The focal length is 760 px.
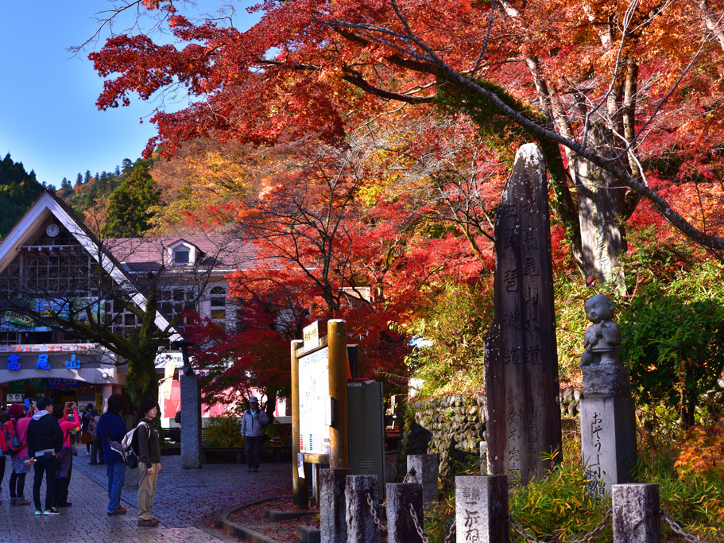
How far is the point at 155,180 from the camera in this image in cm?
4470

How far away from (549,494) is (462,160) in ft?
38.0

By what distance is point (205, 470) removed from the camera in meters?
20.2

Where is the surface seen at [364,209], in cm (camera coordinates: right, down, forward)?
(6, -166, 2030)

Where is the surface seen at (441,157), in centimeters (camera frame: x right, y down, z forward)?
(177, -255, 1692)

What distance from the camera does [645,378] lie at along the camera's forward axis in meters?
9.91

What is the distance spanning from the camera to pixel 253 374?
19.5m

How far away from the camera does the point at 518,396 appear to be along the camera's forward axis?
8456 mm

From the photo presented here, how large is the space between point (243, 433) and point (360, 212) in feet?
21.1

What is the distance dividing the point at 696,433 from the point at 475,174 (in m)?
10.3

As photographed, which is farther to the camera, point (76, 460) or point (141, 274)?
point (141, 274)

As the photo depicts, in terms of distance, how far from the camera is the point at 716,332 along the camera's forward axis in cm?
981

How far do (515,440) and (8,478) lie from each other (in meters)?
15.4

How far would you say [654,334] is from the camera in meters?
9.80

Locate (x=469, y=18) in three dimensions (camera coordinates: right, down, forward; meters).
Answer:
(1.88, -4.44, 13.35)

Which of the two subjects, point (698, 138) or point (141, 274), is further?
point (141, 274)

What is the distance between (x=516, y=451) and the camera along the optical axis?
8.45m

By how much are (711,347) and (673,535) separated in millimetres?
3964

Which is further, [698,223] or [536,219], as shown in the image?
[698,223]

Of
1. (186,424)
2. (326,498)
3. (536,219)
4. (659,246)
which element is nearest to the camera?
(326,498)

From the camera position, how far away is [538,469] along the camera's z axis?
8.26 meters

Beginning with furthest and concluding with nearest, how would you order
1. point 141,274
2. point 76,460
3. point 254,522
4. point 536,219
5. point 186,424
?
point 141,274, point 76,460, point 186,424, point 254,522, point 536,219

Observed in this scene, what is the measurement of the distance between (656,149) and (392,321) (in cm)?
641
